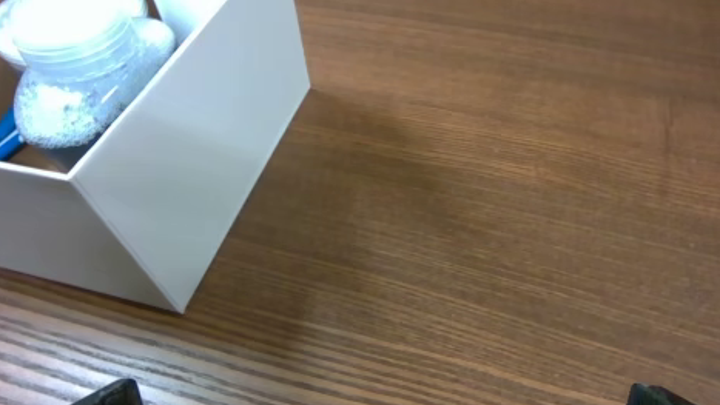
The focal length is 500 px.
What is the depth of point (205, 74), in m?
0.23
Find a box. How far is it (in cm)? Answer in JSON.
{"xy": [113, 227], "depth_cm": 19.0}
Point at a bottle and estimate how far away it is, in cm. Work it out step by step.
Location: (96, 53)
Opposite edges: (16, 122), (113, 5)
Span in pixels = √((113 − 16)² + (122 − 5)²) = 152 px
Physical span ≈ 6.0 cm
Distance = focal length × physical span ÷ span in pixels = 500 × 6.0 ÷ 152 = 19.7 cm
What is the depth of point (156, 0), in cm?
23.4
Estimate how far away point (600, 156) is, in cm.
30.9
